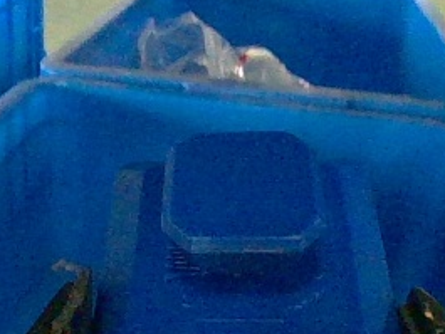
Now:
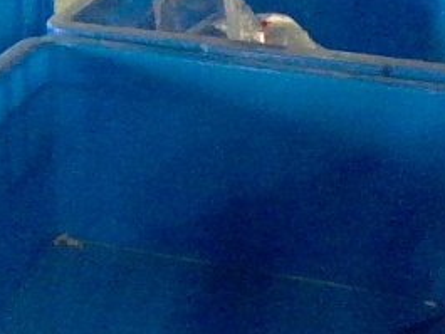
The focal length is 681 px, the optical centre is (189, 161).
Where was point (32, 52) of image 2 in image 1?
[31, 93]
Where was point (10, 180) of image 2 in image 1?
[11, 211]
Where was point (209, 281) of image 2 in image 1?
hidden
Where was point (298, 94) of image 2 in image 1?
[273, 127]
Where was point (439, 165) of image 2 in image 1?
[402, 189]
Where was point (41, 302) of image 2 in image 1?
hidden
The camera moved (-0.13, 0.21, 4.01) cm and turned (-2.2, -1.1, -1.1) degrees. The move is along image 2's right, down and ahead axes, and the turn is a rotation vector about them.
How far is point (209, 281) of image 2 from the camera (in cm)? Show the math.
Same point in image 1: hidden, so can't triangulate
Depth by eye ≈ 47.7 cm
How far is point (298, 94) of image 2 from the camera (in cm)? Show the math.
Same point in image 1: (273, 127)
Lens distortion: small
With the camera's turn undone = (273, 127) rotated by (2.2, 1.1, 1.1) degrees = (287, 102)
Disparity in x = 287 - 298 = -11 px
Pixels from centre = 287 - 189 = 98 px
Depth = (focal length · move right - pixels from centre · move ahead) / disparity = (681 · (-0.13) - 98 · 4.01) / (-11) = (-88.53 - 392.98) / (-11) = -481.51 / (-11) = 43.8 cm
